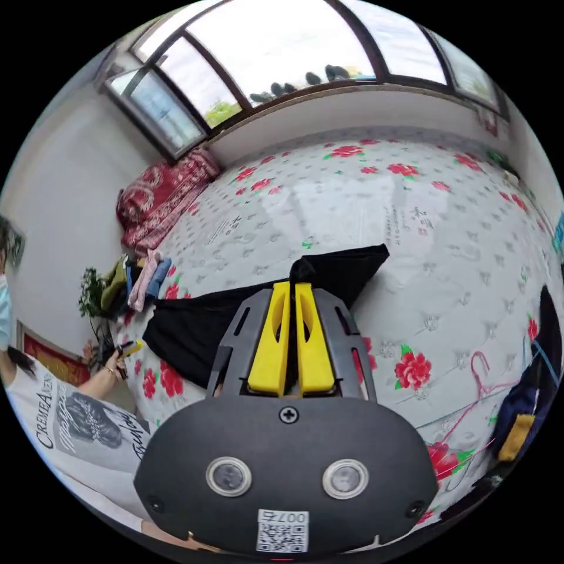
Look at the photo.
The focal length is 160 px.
Input: Tell me if the flowered mattress cover at pixel column 352, row 200 is farther away than the surface at column 146, row 351. Answer yes or no.
Output: No.
Input: What distance is the surface at column 168, row 202 from the camera at?
Output: ~131 centimeters.
Input: Depth reading at the surface at column 374, row 322?
Output: ~35 centimeters.
